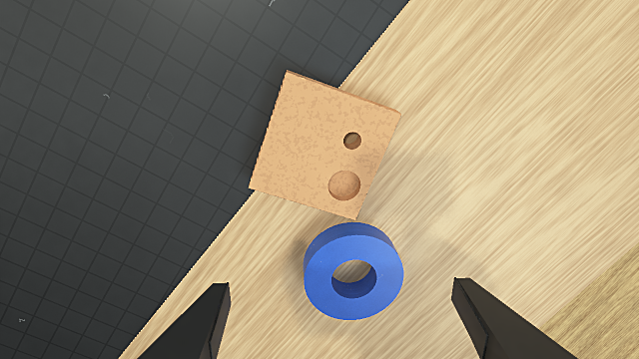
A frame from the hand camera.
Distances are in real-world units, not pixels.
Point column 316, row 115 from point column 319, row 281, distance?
About 0.116 m.
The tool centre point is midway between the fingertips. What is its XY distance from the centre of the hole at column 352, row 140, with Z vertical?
About 0.029 m.
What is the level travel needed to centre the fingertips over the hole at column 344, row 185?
About 0.021 m.
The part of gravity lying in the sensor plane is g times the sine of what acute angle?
About 21 degrees.
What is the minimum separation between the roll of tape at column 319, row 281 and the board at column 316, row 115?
About 0.008 m.
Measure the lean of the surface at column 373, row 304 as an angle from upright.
About 90 degrees.
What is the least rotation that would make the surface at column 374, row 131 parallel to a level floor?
About 0 degrees.
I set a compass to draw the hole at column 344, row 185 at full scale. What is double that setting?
About 0.021 m.
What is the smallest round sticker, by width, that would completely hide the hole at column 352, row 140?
About 0.011 m.
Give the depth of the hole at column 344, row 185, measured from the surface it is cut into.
About 0.008 m.
